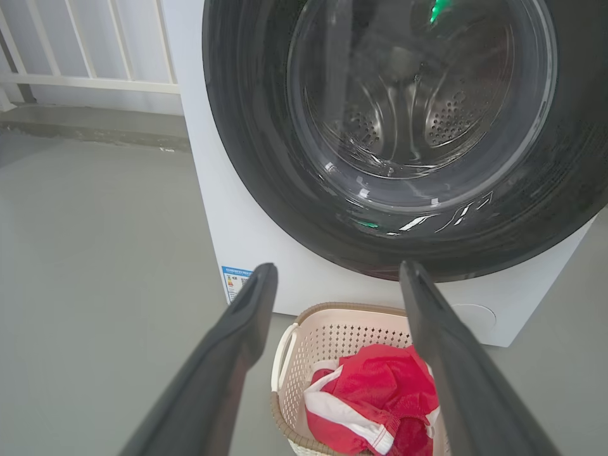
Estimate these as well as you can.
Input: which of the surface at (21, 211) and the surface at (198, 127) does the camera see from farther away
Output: the surface at (21, 211)
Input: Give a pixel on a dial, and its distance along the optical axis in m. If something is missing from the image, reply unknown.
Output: unknown
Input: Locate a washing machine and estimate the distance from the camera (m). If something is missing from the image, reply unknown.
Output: (332, 285), 0.57 meters
